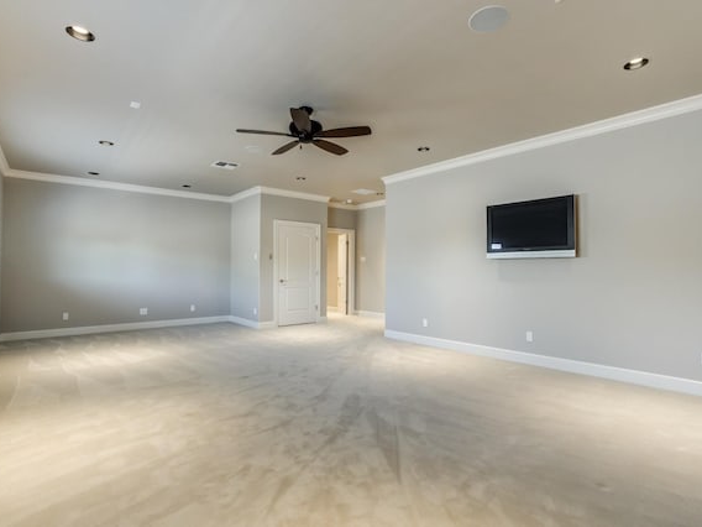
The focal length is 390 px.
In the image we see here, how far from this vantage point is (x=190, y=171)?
6.62 m

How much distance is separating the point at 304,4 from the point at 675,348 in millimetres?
4534

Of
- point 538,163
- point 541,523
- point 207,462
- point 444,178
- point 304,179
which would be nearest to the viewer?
point 541,523

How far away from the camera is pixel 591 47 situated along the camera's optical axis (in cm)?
287

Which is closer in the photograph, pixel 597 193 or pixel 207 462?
pixel 207 462

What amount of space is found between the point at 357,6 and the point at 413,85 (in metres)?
1.15

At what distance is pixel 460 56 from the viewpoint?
2999mm

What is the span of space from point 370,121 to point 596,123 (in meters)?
2.53

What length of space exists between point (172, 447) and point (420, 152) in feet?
14.8

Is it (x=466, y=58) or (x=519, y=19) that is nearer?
(x=519, y=19)

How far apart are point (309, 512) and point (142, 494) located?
3.09 ft

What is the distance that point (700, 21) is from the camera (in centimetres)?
255

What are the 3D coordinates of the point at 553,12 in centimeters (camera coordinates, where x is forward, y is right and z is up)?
(249, 130, 161)

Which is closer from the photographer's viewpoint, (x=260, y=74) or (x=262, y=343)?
(x=260, y=74)

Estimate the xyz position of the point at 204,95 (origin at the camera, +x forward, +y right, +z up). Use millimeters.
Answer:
(3752, -1398, 1599)

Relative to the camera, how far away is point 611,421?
315 centimetres

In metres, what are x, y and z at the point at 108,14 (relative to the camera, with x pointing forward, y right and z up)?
(2.57, -1.58, 1.62)

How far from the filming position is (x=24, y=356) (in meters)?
5.39

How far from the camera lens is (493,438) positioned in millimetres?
2843

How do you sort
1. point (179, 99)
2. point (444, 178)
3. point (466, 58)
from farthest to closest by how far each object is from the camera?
point (444, 178) → point (179, 99) → point (466, 58)

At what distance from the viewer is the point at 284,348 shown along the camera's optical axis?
235 inches

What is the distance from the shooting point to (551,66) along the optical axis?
3.14 m

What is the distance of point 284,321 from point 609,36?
272 inches
